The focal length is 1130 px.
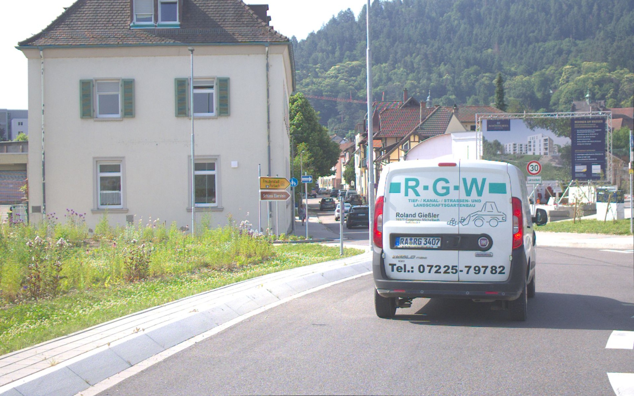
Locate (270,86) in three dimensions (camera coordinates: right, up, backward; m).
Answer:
(-1.96, 4.72, -50.27)

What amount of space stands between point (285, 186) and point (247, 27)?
31.8 ft

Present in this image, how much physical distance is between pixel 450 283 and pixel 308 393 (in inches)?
165

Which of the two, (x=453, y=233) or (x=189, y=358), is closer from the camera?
(x=189, y=358)

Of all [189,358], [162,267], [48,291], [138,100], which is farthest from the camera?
[138,100]

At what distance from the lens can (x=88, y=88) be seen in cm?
5024

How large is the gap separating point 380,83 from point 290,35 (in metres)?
25.2

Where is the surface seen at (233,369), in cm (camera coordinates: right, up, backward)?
(-68, -145, -942)

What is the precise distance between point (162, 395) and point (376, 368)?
208 cm

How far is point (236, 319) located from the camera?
12910mm

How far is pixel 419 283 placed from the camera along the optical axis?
12.4m

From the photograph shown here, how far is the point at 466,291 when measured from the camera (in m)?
12.1

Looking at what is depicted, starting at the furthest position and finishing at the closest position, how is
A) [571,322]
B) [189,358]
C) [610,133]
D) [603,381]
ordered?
[610,133]
[571,322]
[189,358]
[603,381]

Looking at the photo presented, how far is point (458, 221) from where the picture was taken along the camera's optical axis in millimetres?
12265

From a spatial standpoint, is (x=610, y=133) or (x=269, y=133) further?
(x=610, y=133)

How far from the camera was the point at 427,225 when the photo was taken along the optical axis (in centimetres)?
1232

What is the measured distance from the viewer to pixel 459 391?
8464 mm

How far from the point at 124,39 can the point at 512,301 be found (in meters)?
40.3

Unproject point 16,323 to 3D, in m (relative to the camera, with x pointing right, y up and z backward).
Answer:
(-3.37, -1.46, -12.78)

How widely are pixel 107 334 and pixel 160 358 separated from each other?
0.85m

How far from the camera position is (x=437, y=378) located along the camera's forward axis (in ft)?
29.6

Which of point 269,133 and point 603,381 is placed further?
point 269,133

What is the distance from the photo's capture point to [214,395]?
27.0 feet
